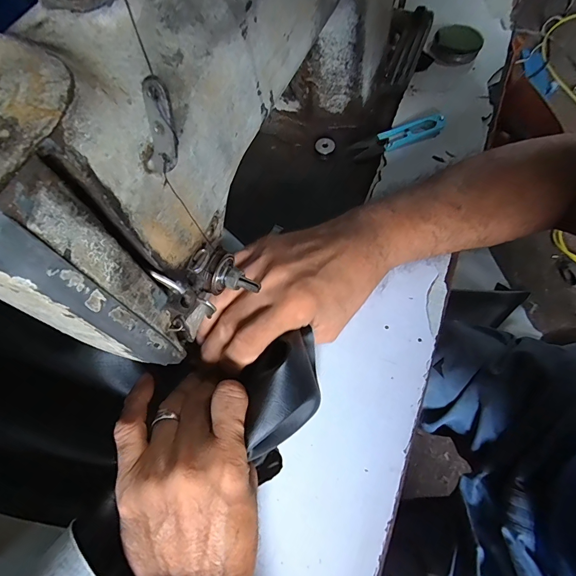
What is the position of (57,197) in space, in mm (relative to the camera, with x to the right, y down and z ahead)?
(-57, -22, 89)

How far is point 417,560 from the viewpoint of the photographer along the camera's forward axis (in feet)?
1.345

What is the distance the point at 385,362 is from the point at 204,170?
212 millimetres

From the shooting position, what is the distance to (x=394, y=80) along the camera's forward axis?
34.3cm

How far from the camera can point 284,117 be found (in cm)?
40.6

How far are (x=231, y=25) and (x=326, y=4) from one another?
0.362 feet

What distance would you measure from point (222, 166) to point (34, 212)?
0.090 metres

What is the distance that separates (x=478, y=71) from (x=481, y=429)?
0.439m

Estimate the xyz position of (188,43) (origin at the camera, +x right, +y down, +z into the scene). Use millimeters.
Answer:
(-33, -81, 121)

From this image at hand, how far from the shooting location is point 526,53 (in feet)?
4.915

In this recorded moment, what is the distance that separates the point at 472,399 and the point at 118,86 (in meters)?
0.509

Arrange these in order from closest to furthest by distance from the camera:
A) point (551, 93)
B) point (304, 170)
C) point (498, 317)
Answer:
point (304, 170), point (498, 317), point (551, 93)

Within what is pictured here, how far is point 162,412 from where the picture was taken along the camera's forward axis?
0.230 meters

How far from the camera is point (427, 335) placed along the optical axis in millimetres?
296

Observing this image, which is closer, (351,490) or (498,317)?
(351,490)

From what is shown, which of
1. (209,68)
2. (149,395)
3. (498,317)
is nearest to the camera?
(209,68)

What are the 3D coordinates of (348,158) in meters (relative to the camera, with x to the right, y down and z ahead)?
(0.063, -0.134, 0.374)

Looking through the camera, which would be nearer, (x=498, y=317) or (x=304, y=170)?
(x=304, y=170)

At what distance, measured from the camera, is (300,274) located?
0.238 m

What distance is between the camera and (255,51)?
0.155 meters

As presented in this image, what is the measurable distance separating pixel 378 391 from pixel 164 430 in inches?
6.38

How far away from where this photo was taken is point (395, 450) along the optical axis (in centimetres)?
26.3
